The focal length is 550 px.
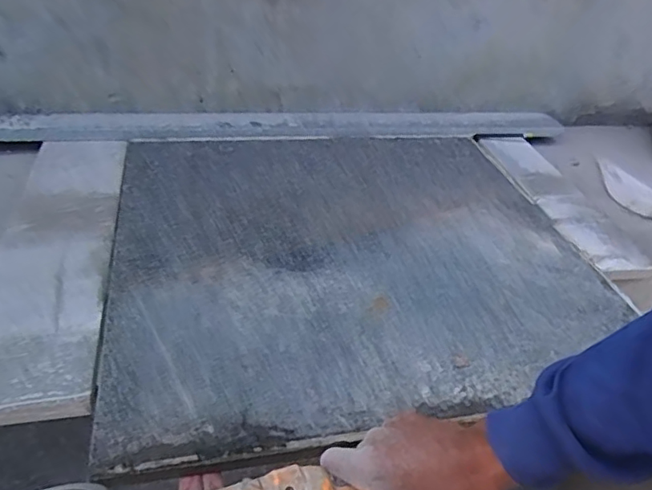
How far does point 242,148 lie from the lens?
0.906 metres

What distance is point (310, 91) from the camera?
1.017 m

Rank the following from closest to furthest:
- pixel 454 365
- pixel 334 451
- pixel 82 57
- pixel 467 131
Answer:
1. pixel 334 451
2. pixel 454 365
3. pixel 82 57
4. pixel 467 131

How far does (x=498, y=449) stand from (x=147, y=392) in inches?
11.98

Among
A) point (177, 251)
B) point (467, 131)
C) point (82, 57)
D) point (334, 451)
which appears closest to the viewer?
point (334, 451)

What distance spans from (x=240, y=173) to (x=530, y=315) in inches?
18.10

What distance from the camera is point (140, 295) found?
60.0cm

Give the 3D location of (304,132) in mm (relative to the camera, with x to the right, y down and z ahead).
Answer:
(-38, -198, 971)

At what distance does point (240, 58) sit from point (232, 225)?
0.374 meters

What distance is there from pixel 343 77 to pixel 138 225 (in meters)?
0.504

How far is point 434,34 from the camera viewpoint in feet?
3.341

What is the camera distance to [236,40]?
3.078 ft

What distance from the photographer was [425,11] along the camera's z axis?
3.247 feet

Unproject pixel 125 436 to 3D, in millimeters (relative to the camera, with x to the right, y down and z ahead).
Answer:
(-169, 161, 463)

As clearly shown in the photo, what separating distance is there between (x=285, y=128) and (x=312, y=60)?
13.6 centimetres

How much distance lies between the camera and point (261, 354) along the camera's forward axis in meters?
0.551

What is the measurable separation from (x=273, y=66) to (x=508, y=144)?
1.493 ft

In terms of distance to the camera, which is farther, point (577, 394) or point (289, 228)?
point (289, 228)

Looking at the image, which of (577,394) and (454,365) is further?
(454,365)

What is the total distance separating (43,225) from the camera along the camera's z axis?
70.9 cm

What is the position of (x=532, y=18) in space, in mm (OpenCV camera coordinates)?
(390, -429, 1049)

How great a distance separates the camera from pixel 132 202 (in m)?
0.740

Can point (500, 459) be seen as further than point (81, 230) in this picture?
No
